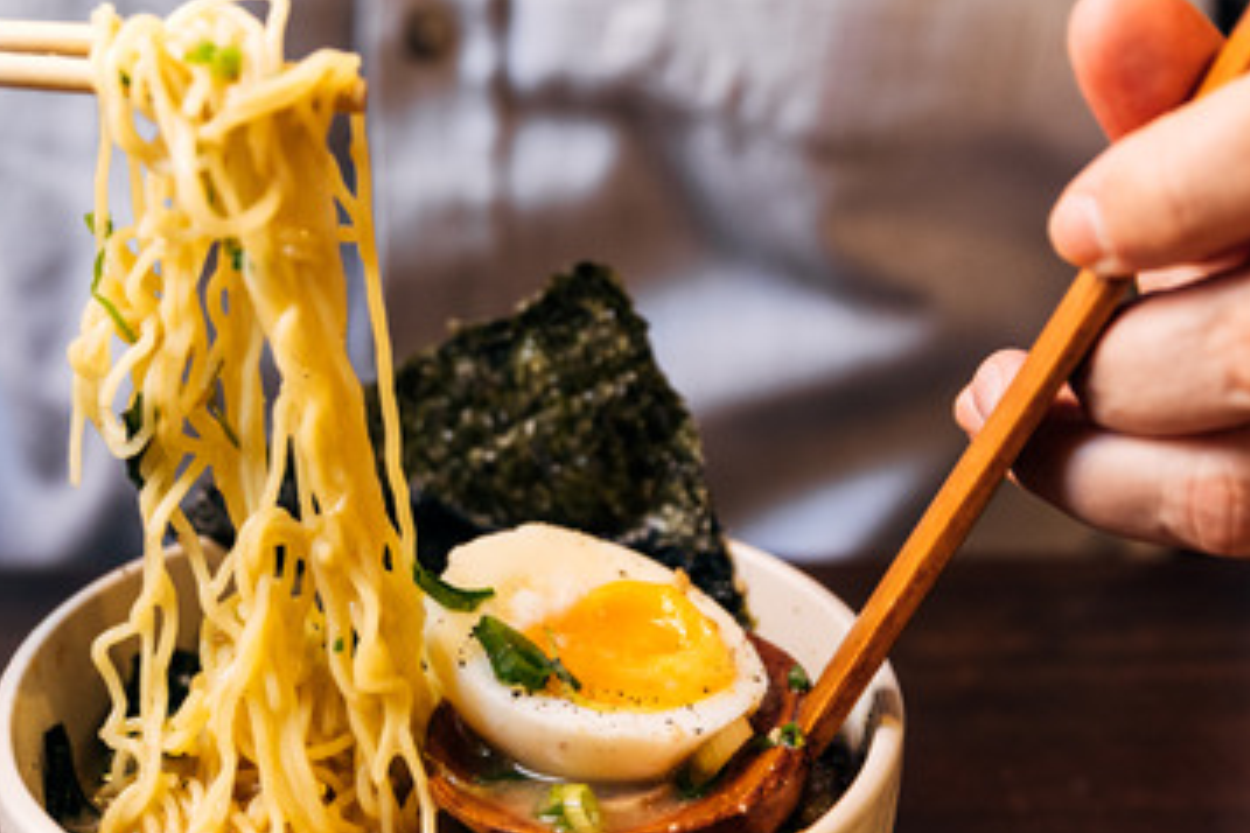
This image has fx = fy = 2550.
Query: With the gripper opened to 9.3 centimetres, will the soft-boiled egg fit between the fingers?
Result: yep
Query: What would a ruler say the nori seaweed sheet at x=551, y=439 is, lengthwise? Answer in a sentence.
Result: Measured end to end, the nori seaweed sheet at x=551, y=439 is approximately 10 centimetres.
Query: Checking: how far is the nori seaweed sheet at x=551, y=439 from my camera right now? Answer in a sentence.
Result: From the viewpoint of this photo, the nori seaweed sheet at x=551, y=439 is 47 centimetres away.
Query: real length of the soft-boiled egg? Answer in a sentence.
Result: Based on the photo, the length of the soft-boiled egg is estimated at 6 centimetres.
